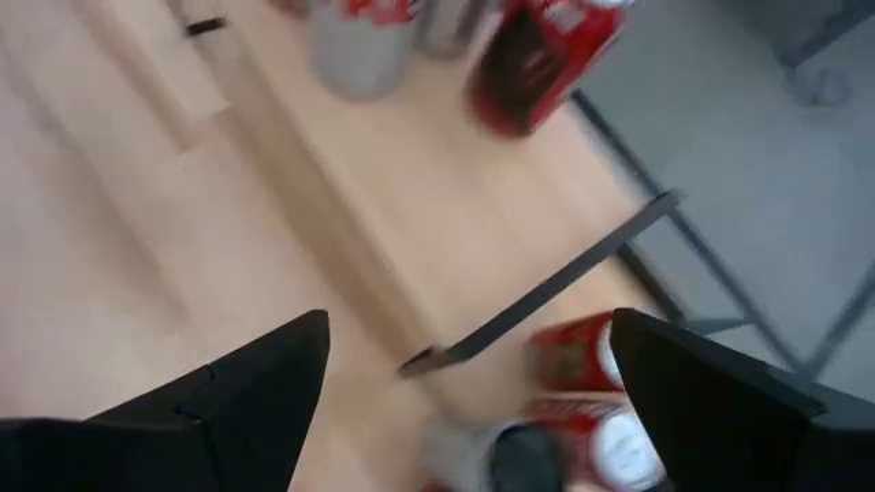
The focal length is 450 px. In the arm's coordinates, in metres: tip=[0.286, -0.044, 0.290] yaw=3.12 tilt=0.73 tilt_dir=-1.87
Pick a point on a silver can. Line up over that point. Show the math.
Silver can: at (451, 29)
Spot straight below the gripper: (363, 383)
Gap right in the picture ≈ 0.031 m
Gap up in the picture ≈ 0.226 m
Picture right, in the arm's axes = (cos(yaw), sin(yaw)) = (cos(3.12), sin(3.12)) = (-1.000, 0.022)
Picture up, in the arm's axes = (-sin(yaw), cos(yaw)) = (-0.022, -1.000)
Move = gap right · picture right + gap up · picture up = 0.031 · (-1.000, 0.022) + 0.226 · (-0.022, -1.000) = (-0.036, -0.225) m
Goal = tip + move = (0.286, -0.044) + (-0.036, -0.225) = (0.250, -0.269) m
Distance to move = √((-0.036)² + (-0.225)²) = 0.228 m
Lined up already (within 0.02 m)? 0.228 ≥ 0.02, so no
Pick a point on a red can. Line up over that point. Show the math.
Red can: at (569, 347)
Spot straight below the gripper: (363, 383)
Gap right in the picture ≈ 0.156 m
Gap up in the picture ≈ 0.026 m
Picture right, in the arm's axes = (cos(yaw), sin(yaw)) = (cos(3.12), sin(3.12)) = (-1.000, 0.022)
Picture up, in the arm's axes = (-sin(yaw), cos(yaw)) = (-0.022, -1.000)
Move = gap right · picture right + gap up · picture up = 0.156 · (-1.000, 0.022) + 0.026 · (-0.022, -1.000) = (-0.157, -0.023) m
Goal = tip + move = (0.286, -0.044) + (-0.157, -0.023) = (0.129, -0.067) m
Distance to move = √((-0.157)² + (-0.023)²) = 0.159 m
Lined up already (within 0.02 m)? 0.159 ≥ 0.02, so no
